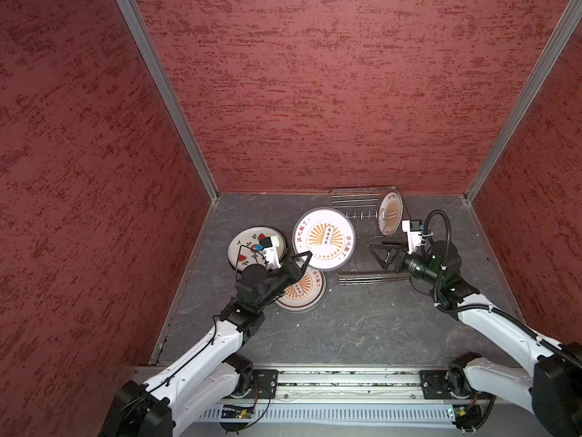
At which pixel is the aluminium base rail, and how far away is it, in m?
(294, 385), 0.763 m
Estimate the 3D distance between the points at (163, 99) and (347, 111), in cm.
63.0
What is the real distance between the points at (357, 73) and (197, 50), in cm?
50.1
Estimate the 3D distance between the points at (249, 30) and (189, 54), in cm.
21.3
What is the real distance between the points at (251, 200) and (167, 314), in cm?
55.1
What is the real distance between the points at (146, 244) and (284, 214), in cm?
51.9
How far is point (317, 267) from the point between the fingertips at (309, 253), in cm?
4.9
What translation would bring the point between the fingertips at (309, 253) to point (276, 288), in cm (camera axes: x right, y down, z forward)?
-7.6, 7.7, -10.1
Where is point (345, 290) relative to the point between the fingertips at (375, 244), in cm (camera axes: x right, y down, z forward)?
-7.8, 17.7, 15.9
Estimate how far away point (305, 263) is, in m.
0.742
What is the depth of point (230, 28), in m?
0.771
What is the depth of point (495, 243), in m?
1.103
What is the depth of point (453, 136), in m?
1.054
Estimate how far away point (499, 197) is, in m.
1.085
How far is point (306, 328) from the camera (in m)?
0.861
